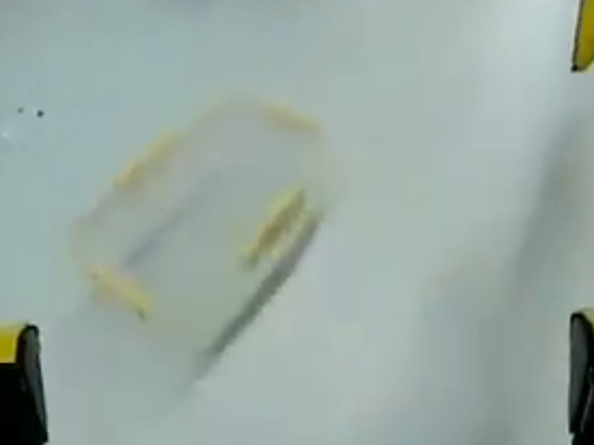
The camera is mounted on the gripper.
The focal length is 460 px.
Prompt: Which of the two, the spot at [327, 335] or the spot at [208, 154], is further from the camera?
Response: the spot at [208, 154]

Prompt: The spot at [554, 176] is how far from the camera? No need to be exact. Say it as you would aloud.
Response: thirty-seven centimetres

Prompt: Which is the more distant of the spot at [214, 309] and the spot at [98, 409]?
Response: the spot at [214, 309]

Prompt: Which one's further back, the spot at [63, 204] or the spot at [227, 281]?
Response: the spot at [63, 204]

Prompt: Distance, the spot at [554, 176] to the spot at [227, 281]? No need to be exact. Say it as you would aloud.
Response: twenty-nine centimetres

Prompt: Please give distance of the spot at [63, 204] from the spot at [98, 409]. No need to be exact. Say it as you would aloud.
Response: nineteen centimetres

